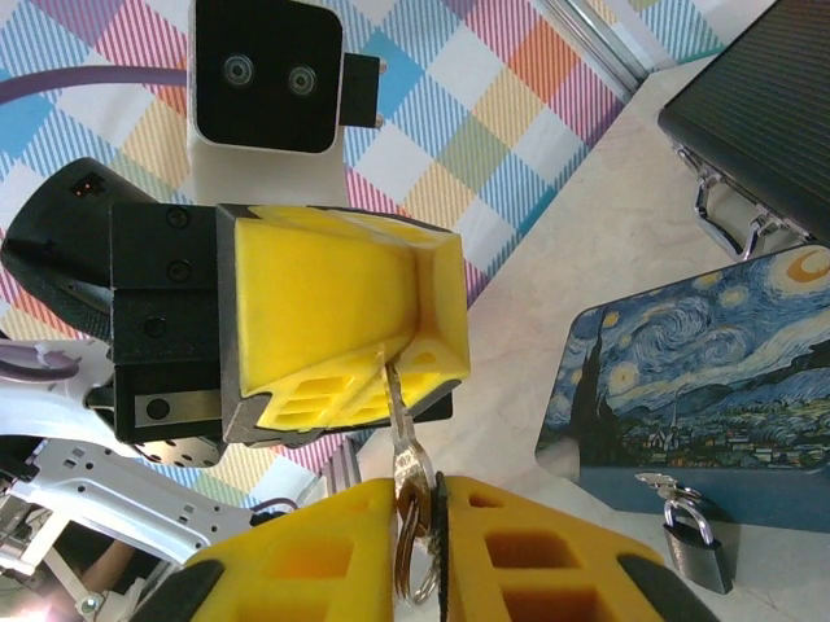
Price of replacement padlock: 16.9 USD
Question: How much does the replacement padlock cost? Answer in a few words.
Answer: 16.9 USD

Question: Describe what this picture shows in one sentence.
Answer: Yellow robot gripper fingers hold a small metal object near a second yellow gripper, above a table with a diamond-patterned cloth, a black case and a box decorated with a swirling night sky.

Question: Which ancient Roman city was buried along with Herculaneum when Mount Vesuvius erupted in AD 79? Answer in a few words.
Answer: Pompeii

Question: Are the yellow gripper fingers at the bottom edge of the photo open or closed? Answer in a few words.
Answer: Closed on an object

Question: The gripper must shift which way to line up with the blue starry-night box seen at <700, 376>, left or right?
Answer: right

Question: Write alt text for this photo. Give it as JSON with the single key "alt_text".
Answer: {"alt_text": "Two yellow robot grippers meet over a table with a patterned cloth, a black case and a padlocked blue box."}

